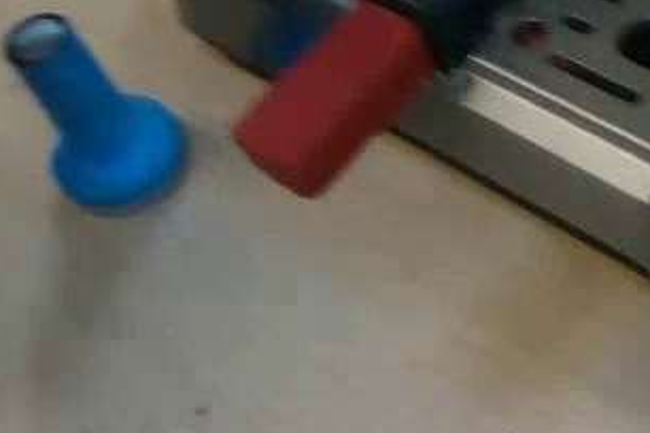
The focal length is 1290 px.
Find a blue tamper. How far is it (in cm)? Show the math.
Pixel: (98, 128)
Opposite edges: (4, 55), (165, 194)
Apparent span = √((165 − 4)² + (194 − 55)²) = 213 px
Actual span ≈ 7.4 cm
Depth = focal length × actual span / apparent span = 1290 × 7.4 / 213 = 44.8 cm
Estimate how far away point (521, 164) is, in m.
0.416
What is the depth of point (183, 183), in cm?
48.9
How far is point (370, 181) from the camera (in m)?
0.474
